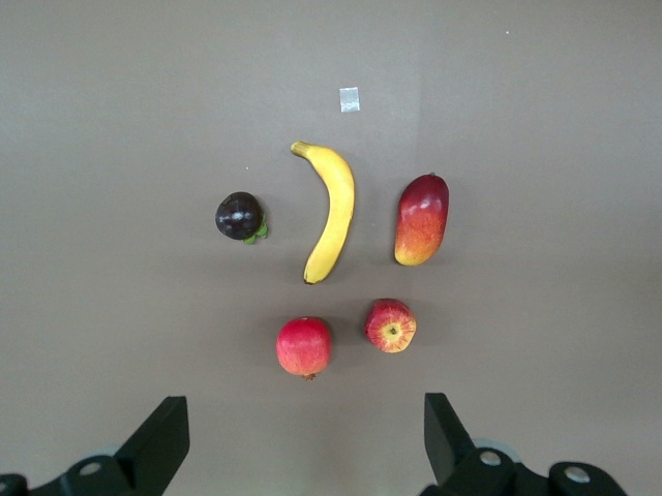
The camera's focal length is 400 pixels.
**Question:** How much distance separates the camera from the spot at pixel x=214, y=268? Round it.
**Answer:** 57 centimetres

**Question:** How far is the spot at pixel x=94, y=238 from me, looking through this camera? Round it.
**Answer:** 56 centimetres

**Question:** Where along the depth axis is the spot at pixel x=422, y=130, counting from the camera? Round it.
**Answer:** 53 centimetres

